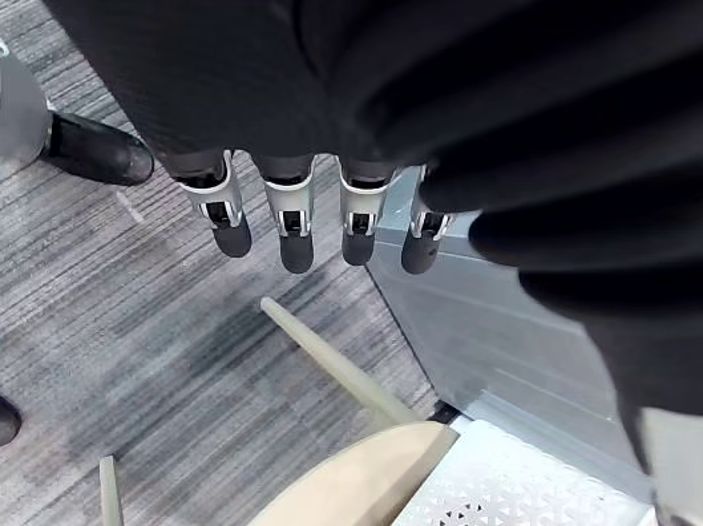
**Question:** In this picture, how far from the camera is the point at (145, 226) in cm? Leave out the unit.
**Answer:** 61.5

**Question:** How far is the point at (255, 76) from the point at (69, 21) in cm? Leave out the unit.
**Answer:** 2.9

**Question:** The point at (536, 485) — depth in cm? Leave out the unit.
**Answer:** 27.8

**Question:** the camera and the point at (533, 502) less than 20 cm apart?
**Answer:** nope

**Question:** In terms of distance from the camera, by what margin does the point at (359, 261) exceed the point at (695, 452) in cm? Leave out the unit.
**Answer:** 12.6

